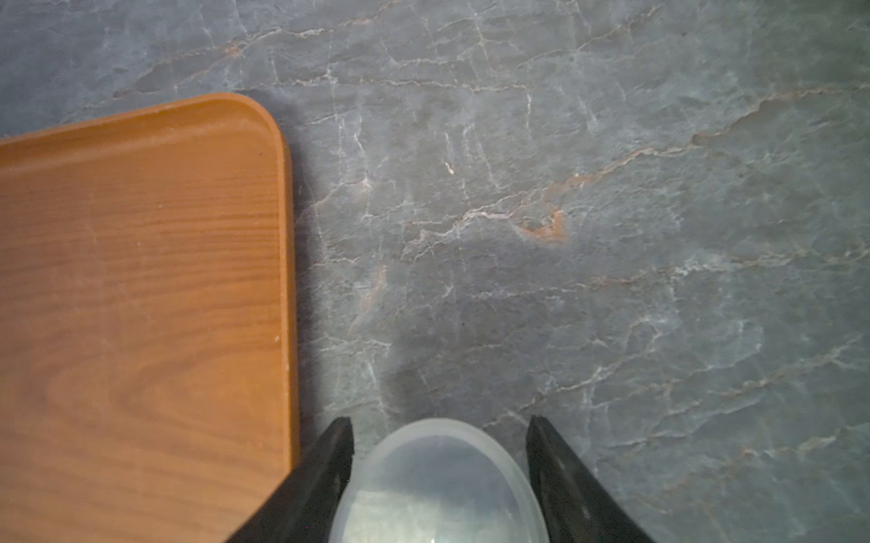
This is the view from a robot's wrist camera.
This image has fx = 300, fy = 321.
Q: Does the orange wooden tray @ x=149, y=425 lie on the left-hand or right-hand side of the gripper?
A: Left.
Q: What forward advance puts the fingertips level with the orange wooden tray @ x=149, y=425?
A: About 0.021 m.
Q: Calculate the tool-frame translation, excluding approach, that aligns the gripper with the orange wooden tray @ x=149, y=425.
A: Left by 0.119 m; down by 0.023 m.
